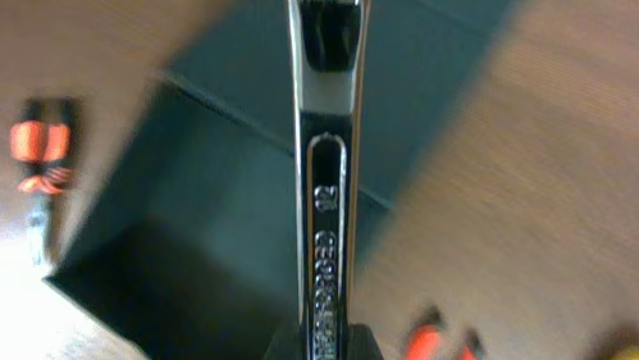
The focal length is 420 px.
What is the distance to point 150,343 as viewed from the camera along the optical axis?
30.9 centimetres

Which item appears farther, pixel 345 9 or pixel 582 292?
pixel 582 292

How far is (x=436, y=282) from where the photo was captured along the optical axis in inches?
13.14

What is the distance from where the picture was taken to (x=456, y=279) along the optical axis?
0.331 metres

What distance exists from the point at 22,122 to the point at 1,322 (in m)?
0.203

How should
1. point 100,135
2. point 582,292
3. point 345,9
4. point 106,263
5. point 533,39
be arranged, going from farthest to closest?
point 100,135
point 106,263
point 533,39
point 582,292
point 345,9

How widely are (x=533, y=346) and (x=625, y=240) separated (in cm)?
10.7

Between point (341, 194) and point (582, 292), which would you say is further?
point (582, 292)

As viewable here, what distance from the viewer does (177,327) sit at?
1.171 feet

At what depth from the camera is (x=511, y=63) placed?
0.336 meters

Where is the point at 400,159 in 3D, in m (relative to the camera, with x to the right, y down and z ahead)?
(0.054, -0.014, 0.279)

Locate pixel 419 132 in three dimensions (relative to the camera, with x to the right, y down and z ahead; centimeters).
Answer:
(7.0, -3.3, 29.0)

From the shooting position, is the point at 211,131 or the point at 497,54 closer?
the point at 497,54

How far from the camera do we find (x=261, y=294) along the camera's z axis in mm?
361

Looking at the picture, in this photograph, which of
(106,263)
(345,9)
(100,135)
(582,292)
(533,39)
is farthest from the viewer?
(100,135)

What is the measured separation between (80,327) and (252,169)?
9.08 inches

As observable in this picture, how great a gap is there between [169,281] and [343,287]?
33.5 centimetres

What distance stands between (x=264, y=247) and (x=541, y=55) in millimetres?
278

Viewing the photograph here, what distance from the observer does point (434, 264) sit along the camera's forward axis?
335mm

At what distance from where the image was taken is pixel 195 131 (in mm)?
384

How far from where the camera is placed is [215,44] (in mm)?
319

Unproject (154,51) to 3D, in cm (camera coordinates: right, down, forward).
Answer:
(-15.9, -12.3, 40.4)

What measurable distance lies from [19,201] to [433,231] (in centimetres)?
40.7
